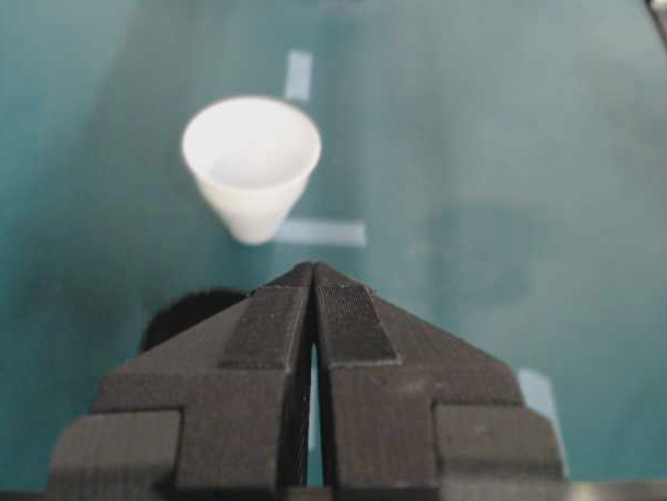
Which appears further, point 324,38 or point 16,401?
point 324,38

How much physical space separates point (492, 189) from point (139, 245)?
0.823 ft

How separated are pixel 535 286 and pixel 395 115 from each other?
0.590 feet

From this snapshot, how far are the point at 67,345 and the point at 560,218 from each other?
1.105 feet

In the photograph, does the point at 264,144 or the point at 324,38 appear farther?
the point at 324,38

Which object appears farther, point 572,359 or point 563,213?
point 563,213

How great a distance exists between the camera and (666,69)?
617 millimetres

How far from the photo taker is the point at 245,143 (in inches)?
16.03

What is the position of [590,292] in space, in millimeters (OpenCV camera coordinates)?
(168, 27, 456)

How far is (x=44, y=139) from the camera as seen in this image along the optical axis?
1.649ft

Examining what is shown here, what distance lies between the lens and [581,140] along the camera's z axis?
1.796ft

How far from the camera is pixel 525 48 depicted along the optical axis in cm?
61.9

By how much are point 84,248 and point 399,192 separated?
8.55 inches

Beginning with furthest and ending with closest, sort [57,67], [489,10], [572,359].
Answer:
1. [489,10]
2. [57,67]
3. [572,359]

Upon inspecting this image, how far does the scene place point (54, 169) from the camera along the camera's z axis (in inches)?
19.11

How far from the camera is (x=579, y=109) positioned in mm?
572

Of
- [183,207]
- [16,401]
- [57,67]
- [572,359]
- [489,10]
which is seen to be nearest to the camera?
[16,401]

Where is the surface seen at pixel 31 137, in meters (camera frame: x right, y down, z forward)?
(-0.220, -0.082, 0.503)

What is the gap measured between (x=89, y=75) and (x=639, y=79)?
462 mm

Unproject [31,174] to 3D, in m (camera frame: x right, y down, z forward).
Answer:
(-0.210, -0.053, 0.481)

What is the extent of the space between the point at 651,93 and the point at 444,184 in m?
0.225

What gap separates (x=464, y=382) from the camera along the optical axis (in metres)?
0.084

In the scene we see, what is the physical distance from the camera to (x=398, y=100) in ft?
1.840
